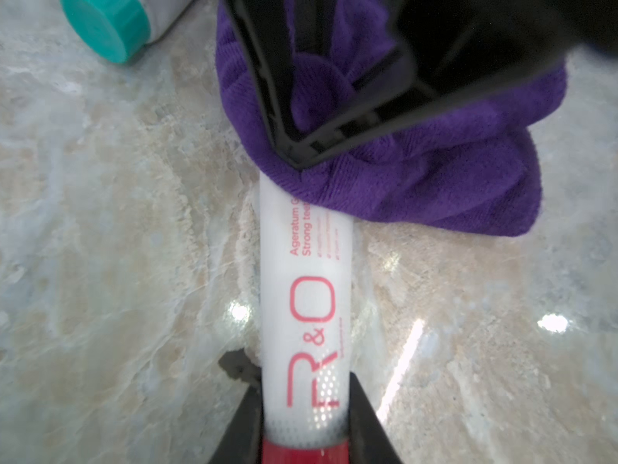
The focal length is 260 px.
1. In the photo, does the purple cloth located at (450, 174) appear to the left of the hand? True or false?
false
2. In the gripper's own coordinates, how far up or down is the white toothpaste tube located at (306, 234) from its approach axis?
up: 4.7 cm
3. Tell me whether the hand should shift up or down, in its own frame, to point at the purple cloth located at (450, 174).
up
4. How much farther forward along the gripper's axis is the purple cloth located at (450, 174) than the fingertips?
4.4 cm
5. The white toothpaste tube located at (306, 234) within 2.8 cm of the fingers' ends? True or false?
false
